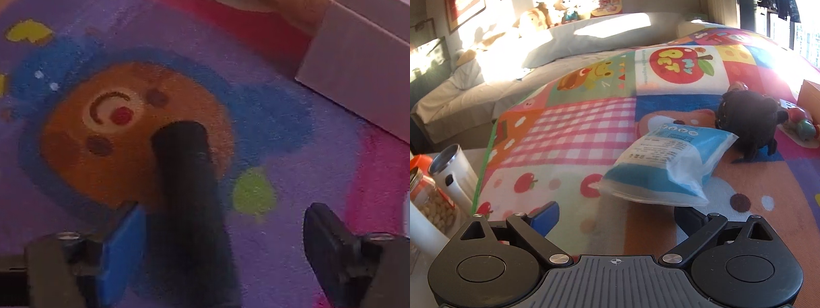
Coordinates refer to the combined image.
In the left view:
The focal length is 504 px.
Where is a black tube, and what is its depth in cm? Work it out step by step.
Location: (191, 222)
Edges: (168, 226), (224, 214)
Size in the image = sqrt((224 - 168)**2 + (226 - 214)**2) = 57 px
True size ~ 2.1 cm
Distance = focal length * true size / size in the image = 504 * 2.1 / 57 = 18.6 cm
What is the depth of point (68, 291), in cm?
7.2
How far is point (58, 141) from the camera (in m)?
0.202
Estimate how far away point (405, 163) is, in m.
0.240
